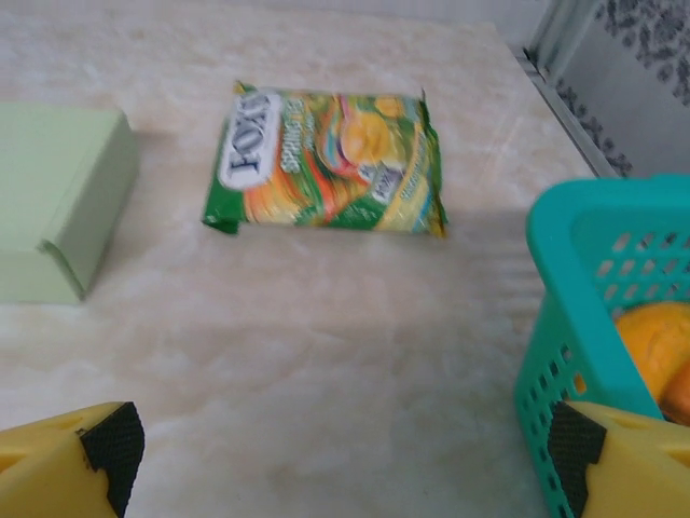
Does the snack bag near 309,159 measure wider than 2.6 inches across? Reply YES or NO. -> YES.
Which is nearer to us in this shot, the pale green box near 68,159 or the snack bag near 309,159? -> The pale green box.
